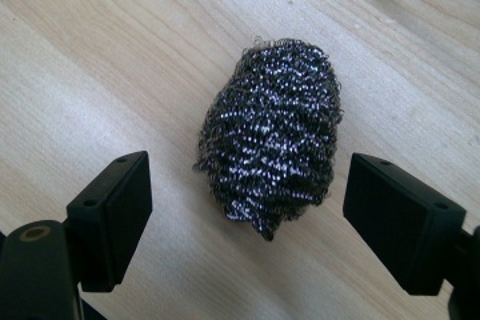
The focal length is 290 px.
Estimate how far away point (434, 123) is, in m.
0.132
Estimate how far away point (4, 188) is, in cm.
14.6
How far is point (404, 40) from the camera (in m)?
0.131
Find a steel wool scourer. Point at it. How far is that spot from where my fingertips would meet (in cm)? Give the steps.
Where the fingertips would meet: at (246, 176), depth ~ 11.2 cm
Steel wool scourer: at (271, 134), depth ~ 9.1 cm
Forward = object depth - fingertip depth = 9.1 - 11.2 = -2.1 cm
Right of the fingertips ~ 0.6 cm
Down from the fingertips ~ -1.5 cm
Total distance = sqrt(forward**2 + right**2 + down**2) = sqrt((-2.1)**2 + 0.6**2 + (-1.5)**2) = 2.6 cm
